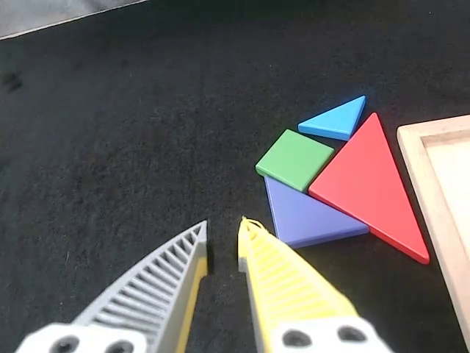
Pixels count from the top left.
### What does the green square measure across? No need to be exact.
approx. 34 millimetres

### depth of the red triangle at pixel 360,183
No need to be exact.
approx. 187 millimetres

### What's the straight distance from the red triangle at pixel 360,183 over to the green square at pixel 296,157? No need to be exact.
approx. 39 millimetres

